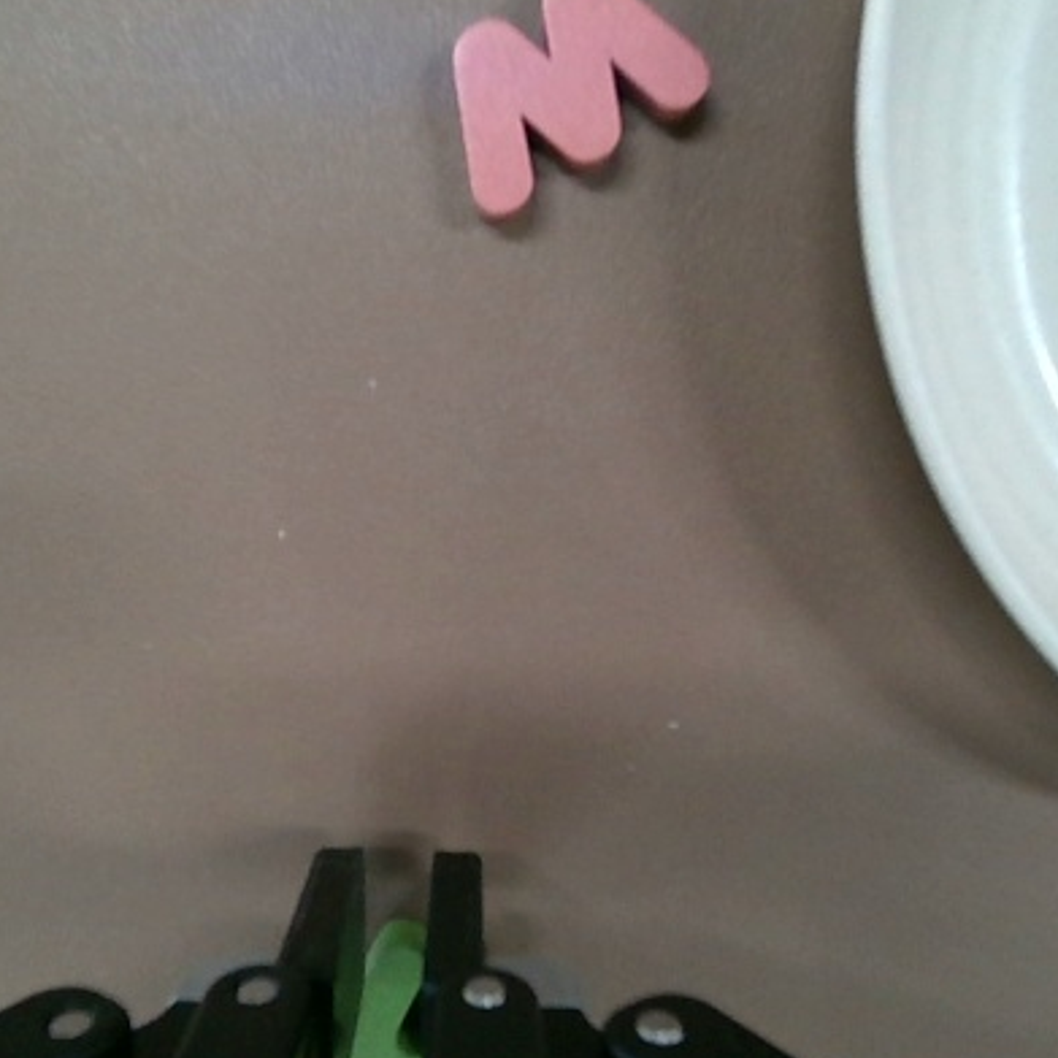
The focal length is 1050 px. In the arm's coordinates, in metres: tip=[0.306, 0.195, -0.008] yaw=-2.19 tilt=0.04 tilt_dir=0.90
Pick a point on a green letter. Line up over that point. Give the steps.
Green letter: at (391, 1010)
Going straight down, the gripper lands at: (401, 913)
Gap right in the image ≈ -0.002 m
Gap up in the image ≈ -0.014 m
Image right, in the arm's axes = (cos(yaw), sin(yaw)) = (cos(-2.19), sin(-2.19)) = (-0.580, -0.814)
Image up, in the arm's axes = (-sin(yaw), cos(yaw)) = (0.814, -0.580)
Move = gap right × image right + gap up × image up = -0.002 × (-0.580, -0.814) + (-0.014) × (0.814, -0.580) = (-0.010, 0.010) m
New position = tip + move = (0.306, 0.195) + (-0.010, 0.010) = (0.296, 0.205) m
Length of the move = √((-0.010)² + 0.010²) = 0.014 m
Lined up to begin with (within 0.02 m)? 0.014 < 0.02, so yes
